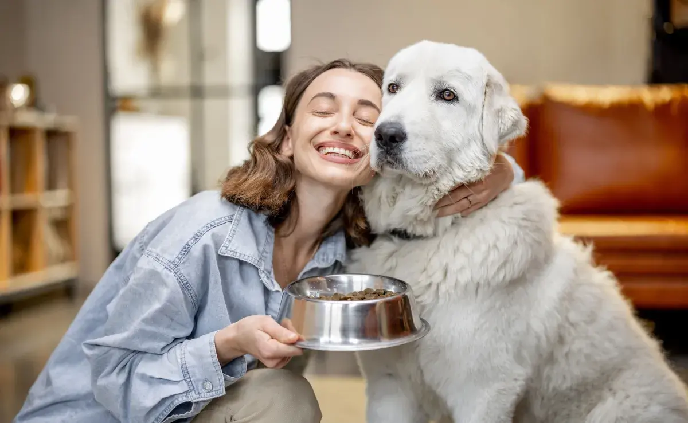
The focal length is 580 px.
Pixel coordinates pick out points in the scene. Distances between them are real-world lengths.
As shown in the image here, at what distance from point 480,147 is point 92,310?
1142mm

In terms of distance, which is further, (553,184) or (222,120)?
(222,120)

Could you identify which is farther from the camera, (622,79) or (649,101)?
(622,79)

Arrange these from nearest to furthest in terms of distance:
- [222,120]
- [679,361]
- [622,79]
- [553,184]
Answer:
1. [679,361]
2. [553,184]
3. [622,79]
4. [222,120]

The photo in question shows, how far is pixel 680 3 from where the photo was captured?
4.36 metres

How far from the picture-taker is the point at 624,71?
4742 millimetres

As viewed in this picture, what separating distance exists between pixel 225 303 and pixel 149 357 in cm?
23

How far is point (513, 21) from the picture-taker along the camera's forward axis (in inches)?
192

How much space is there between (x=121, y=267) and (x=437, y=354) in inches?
35.5

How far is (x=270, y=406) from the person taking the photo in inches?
58.4

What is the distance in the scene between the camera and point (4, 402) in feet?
8.07

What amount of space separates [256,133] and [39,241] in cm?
202

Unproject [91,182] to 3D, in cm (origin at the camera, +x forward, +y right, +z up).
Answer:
(576, -251, 29)

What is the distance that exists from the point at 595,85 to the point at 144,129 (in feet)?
14.1

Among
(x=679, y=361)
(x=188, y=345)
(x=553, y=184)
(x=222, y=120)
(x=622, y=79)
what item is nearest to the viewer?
(x=188, y=345)

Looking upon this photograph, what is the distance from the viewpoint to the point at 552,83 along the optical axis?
4812 mm

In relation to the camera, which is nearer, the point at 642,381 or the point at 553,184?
the point at 642,381

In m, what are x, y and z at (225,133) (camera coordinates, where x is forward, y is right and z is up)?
(5.92, -1.21, 0.79)

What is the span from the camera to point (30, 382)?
2.72 metres

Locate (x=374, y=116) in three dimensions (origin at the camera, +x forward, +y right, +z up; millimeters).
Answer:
(1624, 86, 268)

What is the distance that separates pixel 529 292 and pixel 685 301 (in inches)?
74.4

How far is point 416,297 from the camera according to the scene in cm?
149

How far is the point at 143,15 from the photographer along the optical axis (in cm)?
585
